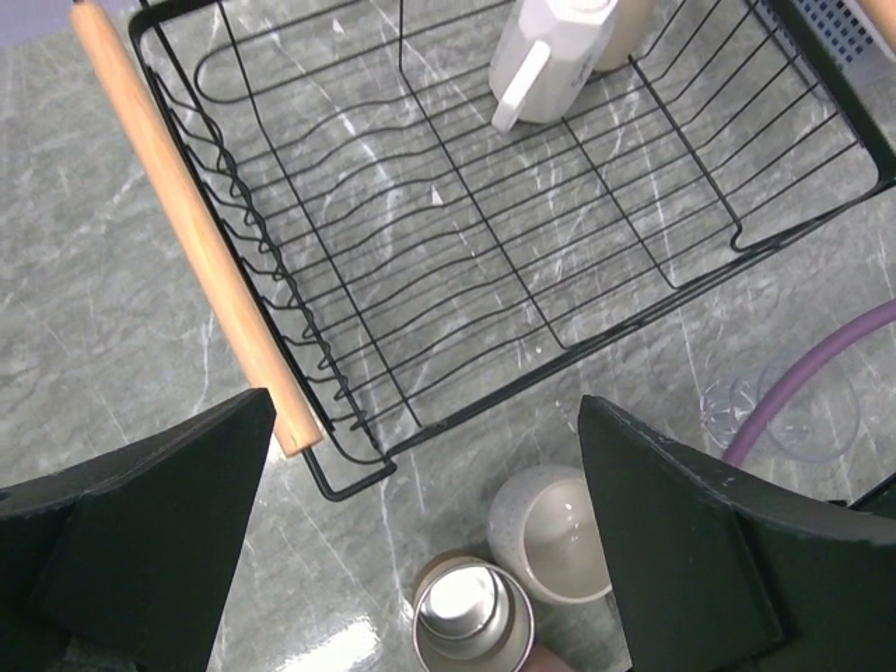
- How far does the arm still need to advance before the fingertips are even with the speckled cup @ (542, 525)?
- About 8.2 cm, forward only.
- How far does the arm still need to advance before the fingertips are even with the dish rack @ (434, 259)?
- About 27.5 cm, forward only.
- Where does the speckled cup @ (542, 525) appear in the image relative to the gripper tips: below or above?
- The speckled cup @ (542, 525) appears below the gripper tips in the image.
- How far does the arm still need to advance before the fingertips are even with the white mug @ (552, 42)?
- About 34.5 cm, forward only.
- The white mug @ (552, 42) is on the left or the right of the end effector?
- That's right.
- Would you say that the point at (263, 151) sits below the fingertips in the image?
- No.
